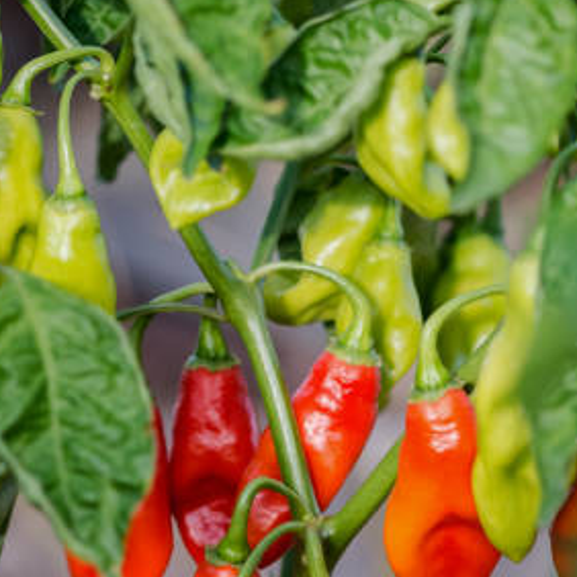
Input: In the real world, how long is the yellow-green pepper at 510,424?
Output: 5.7 cm.
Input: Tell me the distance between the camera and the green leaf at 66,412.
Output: 38.0 cm.
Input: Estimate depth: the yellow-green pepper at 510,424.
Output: 40.5 cm.
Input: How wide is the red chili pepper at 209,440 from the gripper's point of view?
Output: 1.8 cm.
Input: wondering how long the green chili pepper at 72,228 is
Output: 4.4 cm.
